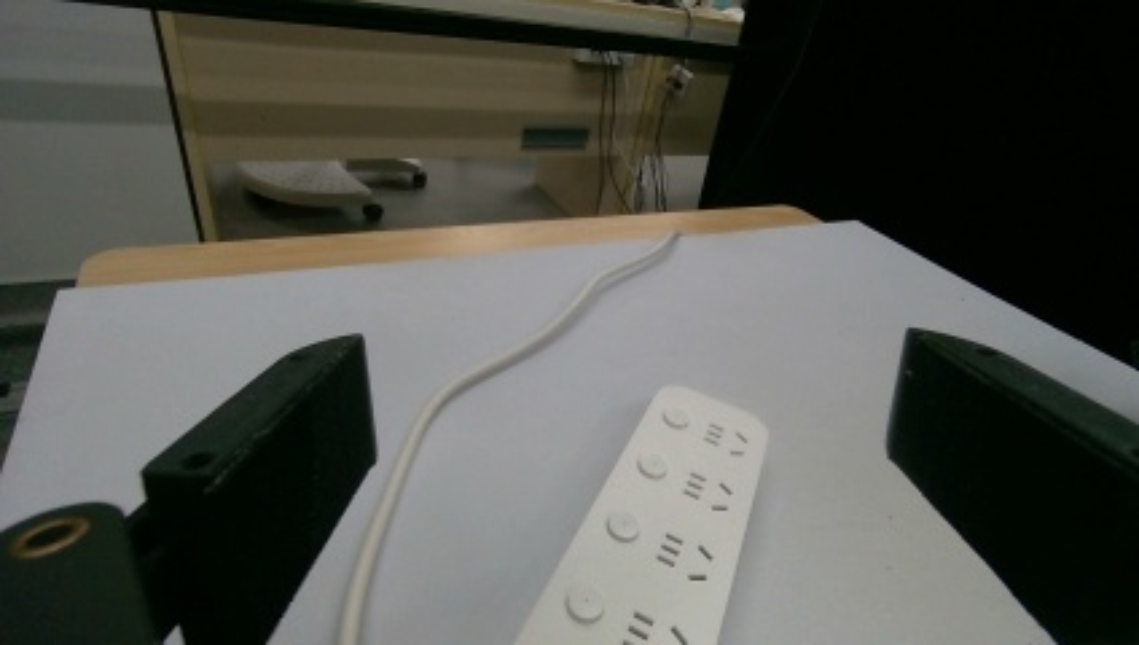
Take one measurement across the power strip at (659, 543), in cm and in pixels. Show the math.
Real size ≈ 6.6 cm
Opposite edges: (592, 505), (730, 584)
Apparent size = √((730 - 592)² + (584 - 505)²) = 159 px
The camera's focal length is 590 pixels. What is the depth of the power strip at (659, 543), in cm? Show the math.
Distance = focal length · real size / apparent size = 590 · 6.6 / 159 = 24.5 cm
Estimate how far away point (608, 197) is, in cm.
179.1
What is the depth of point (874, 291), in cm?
57.7
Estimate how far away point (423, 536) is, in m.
0.273
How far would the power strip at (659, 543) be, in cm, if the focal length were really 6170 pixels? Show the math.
Distance = focal length · real size / apparent size = 6170 · 6.6 / 159 = 256.1 cm
